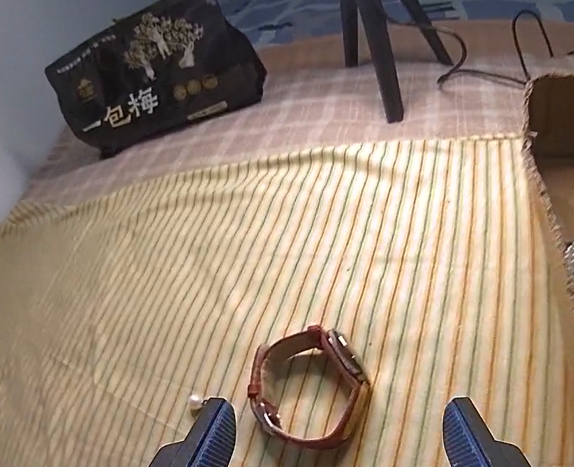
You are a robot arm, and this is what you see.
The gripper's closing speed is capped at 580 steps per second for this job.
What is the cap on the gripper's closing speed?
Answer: The closing speed is capped at 580 steps per second.
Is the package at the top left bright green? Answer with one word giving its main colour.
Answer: Black
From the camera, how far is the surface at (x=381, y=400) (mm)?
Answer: 180mm.
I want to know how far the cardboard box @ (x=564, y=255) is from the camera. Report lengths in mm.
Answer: 126mm.
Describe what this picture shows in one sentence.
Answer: A watch with a reddish-brown strap and a small white bead-like item lie on a striped cloth in front of two gripper fingertips, with a black package, dark legs and a cardboard box around them.
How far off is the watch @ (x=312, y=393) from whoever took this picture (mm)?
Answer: 195mm.
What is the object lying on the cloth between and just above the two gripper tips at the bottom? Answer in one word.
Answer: Watch
